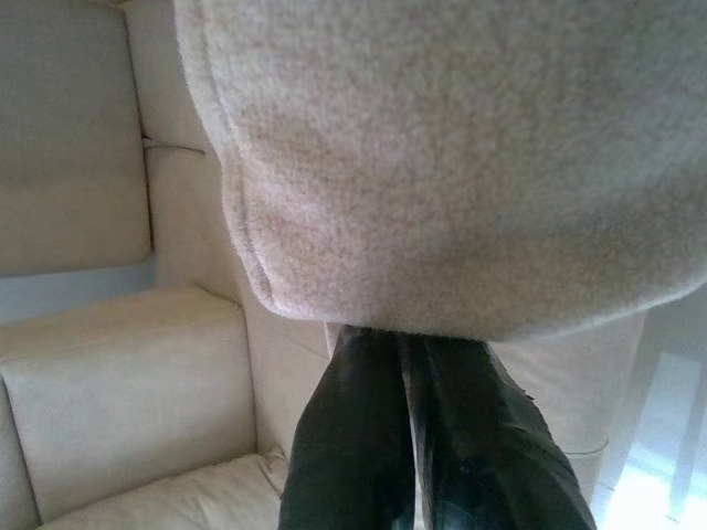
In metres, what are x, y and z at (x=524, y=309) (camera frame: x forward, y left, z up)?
(0.064, -0.025, -0.006)

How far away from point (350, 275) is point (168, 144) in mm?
929

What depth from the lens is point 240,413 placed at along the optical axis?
875mm

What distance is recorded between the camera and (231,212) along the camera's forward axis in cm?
6.6

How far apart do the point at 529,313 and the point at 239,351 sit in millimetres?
825

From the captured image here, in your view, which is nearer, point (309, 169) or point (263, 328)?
point (309, 169)

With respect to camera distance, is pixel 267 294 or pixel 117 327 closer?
pixel 267 294

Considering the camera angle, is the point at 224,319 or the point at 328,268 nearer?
the point at 328,268

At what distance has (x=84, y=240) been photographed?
91.3cm

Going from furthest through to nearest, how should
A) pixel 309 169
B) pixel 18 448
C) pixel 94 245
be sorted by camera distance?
pixel 94 245
pixel 18 448
pixel 309 169

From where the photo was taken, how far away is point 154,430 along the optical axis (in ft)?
2.606

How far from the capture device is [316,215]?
6.1 centimetres

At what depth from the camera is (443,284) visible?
0.063 m

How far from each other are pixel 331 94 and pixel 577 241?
0.127 feet

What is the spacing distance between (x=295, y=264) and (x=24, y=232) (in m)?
1.011

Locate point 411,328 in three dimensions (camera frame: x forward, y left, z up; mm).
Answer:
(66, -9, -9)

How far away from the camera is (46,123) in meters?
0.816

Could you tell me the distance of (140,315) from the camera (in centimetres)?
78.6

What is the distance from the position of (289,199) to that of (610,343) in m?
0.442

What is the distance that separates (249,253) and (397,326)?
25 mm

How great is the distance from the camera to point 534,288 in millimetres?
63

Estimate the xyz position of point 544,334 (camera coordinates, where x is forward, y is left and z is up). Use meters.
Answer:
(0.066, -0.029, -0.010)

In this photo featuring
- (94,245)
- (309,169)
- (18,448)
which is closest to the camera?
(309,169)
